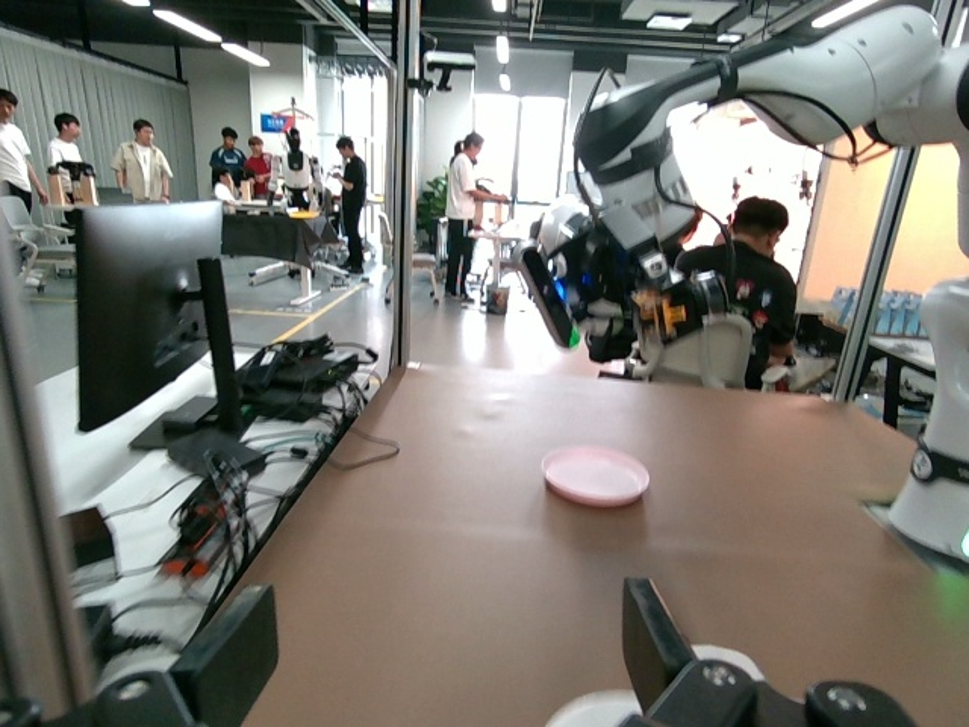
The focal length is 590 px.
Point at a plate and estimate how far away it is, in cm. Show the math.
Position in the image: (591, 476)
Edge pixels: (544, 477), (648, 477)
Apparent size = 648 - 544 = 104 px
True size ≈ 18.7 cm
Distance from the camera = focal length * true size / apparent size = 590 * 18.7 / 104 = 106.1 cm
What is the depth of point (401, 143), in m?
1.349
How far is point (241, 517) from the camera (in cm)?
78.7
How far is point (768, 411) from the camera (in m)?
1.433
